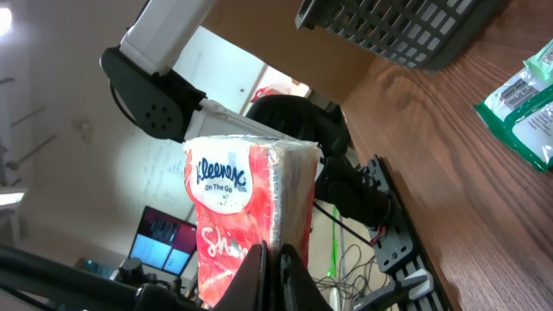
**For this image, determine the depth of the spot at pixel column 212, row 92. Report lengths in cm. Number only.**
274.9

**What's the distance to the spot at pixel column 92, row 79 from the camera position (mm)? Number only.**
2807

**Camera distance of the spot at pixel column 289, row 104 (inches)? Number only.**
62.6

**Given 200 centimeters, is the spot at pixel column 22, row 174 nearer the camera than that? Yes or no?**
no

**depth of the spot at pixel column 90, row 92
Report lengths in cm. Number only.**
287.4

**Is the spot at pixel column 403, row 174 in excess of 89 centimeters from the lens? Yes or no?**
no

